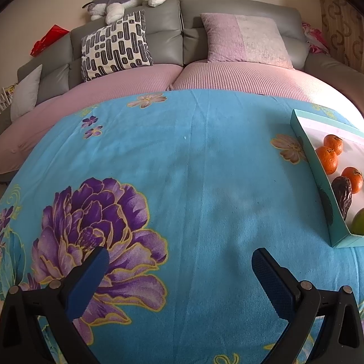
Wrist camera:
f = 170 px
What's the range from the camera to the tray at column 313, row 168? A rough figure will do. Reply in plain English.
The camera sees the tray at column 313, row 168 at a depth of 176 mm.

Find the distance between the spot at pixel column 93, row 212 and the camera. A rough figure will do. Reply in plain English.
The distance from the camera to the spot at pixel column 93, row 212 is 170 mm.

Need the closer of the spot at pixel column 173, row 277 and the spot at pixel column 200, row 199 to the camera. Reply in plain English.
In this photo, of the spot at pixel column 173, row 277 and the spot at pixel column 200, row 199, the one closer to the camera is the spot at pixel column 173, row 277.

So how far away from us is the spot at pixel column 291, row 265 in this picture? A rough figure will do. Reply in plain English.
The spot at pixel column 291, row 265 is at a depth of 115 mm.

How far would I have to move to get from the spot at pixel column 220, row 179 to the tray at column 313, row 168 in a straight line? A rough figure will do. Reply in plain English.
The distance of the spot at pixel column 220, row 179 from the tray at column 313, row 168 is about 131 mm.

